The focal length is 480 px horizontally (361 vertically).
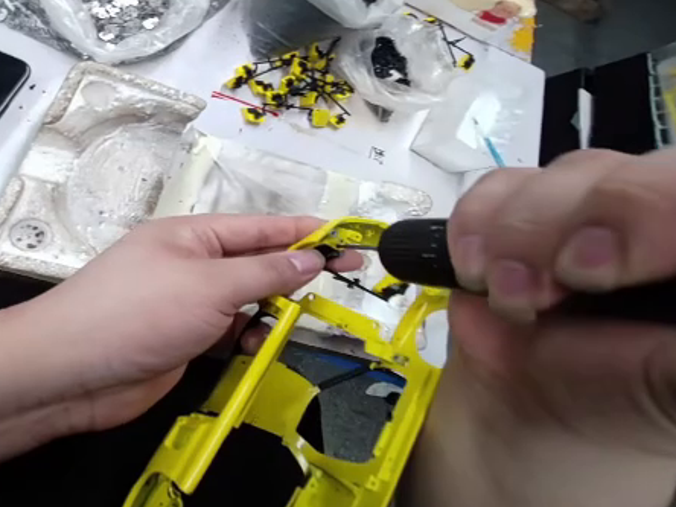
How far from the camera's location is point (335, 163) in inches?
16.68

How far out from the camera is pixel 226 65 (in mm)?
363

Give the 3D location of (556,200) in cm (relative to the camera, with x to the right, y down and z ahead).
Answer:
(5.1, -1.9, 14.1)

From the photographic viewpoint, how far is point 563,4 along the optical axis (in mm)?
2178

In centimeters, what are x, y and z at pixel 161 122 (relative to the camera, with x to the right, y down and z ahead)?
(-10.8, -10.9, 28.0)

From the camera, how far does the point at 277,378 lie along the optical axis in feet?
0.956

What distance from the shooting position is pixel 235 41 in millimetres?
369

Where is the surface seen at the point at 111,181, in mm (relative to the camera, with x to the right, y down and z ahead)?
(-131, -53, 260)

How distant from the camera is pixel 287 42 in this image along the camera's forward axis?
0.380 m

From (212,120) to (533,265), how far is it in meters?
0.283

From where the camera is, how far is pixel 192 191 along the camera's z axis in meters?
0.324

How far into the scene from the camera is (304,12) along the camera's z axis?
1.190ft

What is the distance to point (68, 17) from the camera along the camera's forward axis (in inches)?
10.10

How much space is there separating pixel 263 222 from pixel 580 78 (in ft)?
2.809
